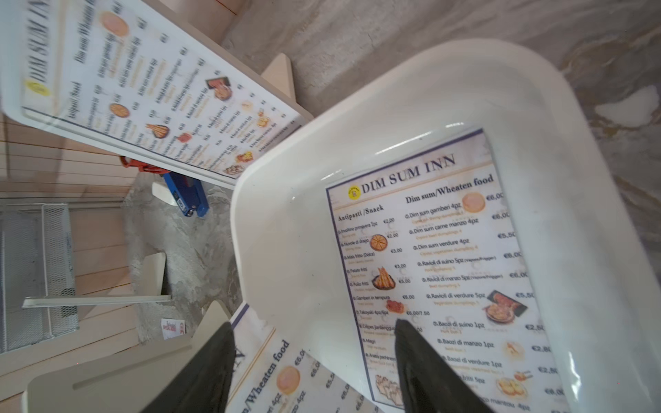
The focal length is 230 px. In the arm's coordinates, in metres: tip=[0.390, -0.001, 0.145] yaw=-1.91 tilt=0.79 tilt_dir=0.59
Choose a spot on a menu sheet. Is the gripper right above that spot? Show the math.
Menu sheet: pixel (120, 76)
Going straight down, the gripper lands at: (412, 266)
Gap right in the picture ≈ -0.171 m
Gap up in the picture ≈ 0.138 m
Picture right, in the arm's axes = (cos(yaw), sin(yaw)) = (cos(-1.91), sin(-1.91)) = (-0.333, -0.943)
Picture up, in the arm's axes = (-sin(yaw), cos(yaw)) = (0.943, -0.333)
Move = gap right · picture right + gap up · picture up = -0.171 · (-0.333, -0.943) + 0.138 · (0.943, -0.333) = (0.187, 0.115) m
Target = tip + move = (0.390, -0.001) + (0.187, 0.115) = (0.577, 0.114) m
Length of the move = √(0.187² + 0.115²) = 0.220 m
Lined up (within 0.02 m)? 0.220 ≥ 0.02, so no
